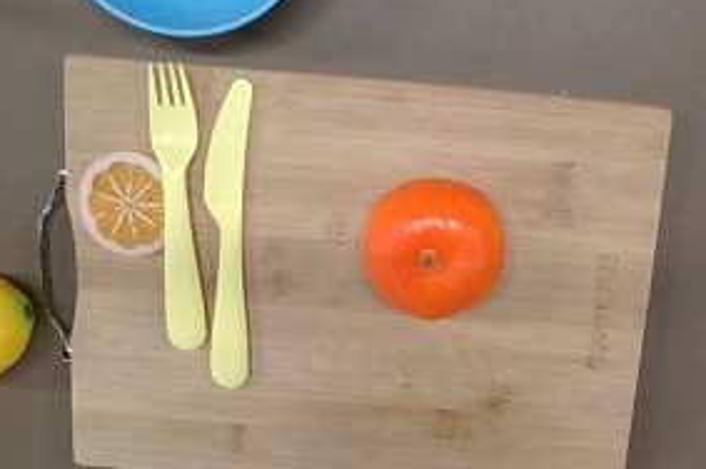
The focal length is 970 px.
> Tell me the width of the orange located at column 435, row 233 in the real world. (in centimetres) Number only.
7.2
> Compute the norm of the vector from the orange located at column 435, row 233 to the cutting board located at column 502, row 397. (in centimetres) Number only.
12.9
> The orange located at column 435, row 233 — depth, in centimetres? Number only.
48.4
